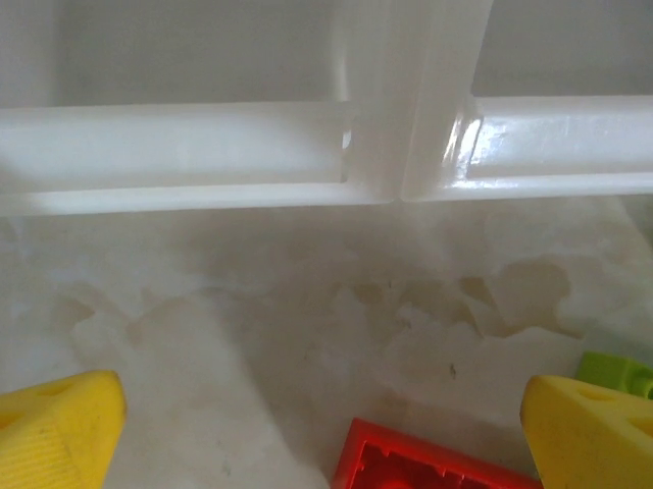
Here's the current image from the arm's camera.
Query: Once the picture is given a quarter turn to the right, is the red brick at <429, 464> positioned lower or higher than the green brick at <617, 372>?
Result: higher
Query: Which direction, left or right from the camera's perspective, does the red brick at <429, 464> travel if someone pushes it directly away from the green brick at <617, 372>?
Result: left
